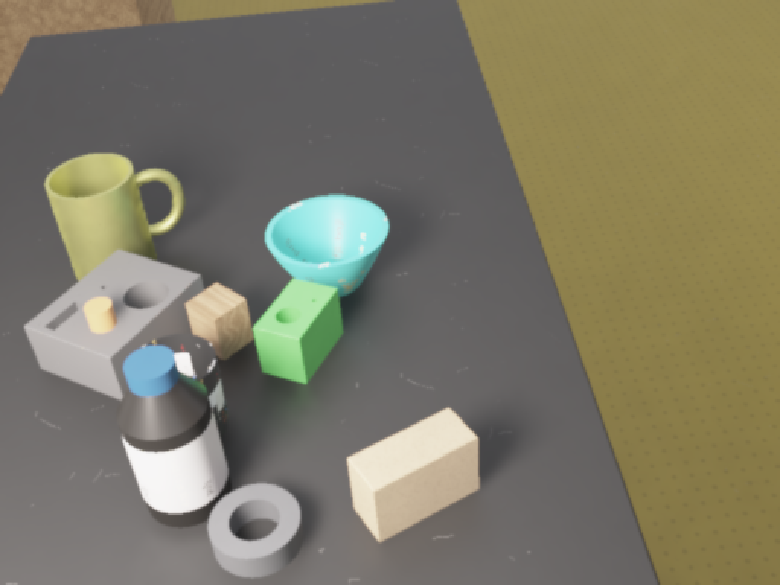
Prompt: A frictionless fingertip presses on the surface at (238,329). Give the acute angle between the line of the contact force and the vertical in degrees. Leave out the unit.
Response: 90

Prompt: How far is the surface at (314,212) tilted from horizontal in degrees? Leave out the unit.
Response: 67

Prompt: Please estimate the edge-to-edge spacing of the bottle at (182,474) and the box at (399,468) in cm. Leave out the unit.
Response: 8.4

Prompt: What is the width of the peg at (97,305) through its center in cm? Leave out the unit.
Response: 2.0

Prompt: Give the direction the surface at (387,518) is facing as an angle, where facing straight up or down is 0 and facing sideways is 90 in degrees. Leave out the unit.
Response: 90

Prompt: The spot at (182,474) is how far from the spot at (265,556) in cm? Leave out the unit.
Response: 7.2

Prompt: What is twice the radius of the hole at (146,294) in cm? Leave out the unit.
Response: 3.5

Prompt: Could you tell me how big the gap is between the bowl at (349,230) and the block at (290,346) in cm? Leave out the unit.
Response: 1.0

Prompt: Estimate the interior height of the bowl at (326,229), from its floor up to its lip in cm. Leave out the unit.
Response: 4.6

